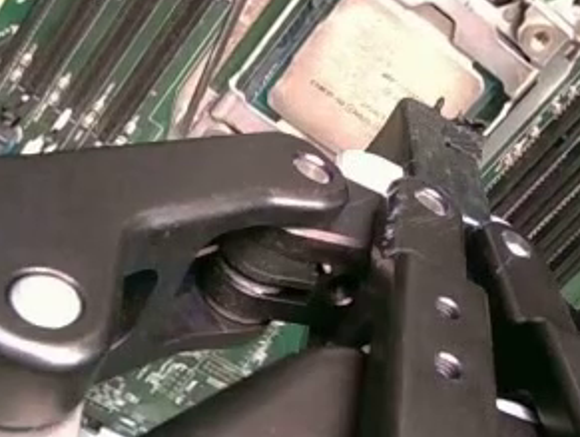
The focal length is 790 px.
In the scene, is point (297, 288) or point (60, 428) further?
point (297, 288)

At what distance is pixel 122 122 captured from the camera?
0.206 meters

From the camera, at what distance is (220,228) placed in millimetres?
99

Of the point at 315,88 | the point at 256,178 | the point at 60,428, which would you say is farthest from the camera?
the point at 315,88

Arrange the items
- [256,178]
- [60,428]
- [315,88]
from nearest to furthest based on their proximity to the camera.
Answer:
1. [60,428]
2. [256,178]
3. [315,88]

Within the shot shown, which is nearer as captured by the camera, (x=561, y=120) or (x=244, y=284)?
(x=244, y=284)

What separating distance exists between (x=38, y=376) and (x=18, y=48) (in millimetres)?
143

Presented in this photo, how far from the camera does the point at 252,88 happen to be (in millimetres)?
196

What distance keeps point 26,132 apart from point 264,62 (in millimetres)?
61

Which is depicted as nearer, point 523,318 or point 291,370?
point 291,370

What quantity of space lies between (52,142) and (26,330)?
0.478 feet

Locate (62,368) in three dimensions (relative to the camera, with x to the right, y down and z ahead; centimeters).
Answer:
(-1.9, 1.3, 6.9)

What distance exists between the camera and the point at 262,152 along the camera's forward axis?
11.1cm

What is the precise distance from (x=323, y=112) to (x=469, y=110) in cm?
3.8

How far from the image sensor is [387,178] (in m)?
0.131

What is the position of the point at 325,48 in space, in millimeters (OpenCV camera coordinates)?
(9, -41, 188)

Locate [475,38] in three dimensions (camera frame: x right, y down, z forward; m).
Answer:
(0.044, -0.043, 0.184)

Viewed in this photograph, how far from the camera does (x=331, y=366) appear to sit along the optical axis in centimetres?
8.6

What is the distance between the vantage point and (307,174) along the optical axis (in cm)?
11.1

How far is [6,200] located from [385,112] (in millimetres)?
127

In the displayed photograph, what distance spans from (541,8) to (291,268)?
108mm

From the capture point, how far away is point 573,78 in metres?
0.197

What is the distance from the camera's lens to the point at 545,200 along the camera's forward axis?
212 mm
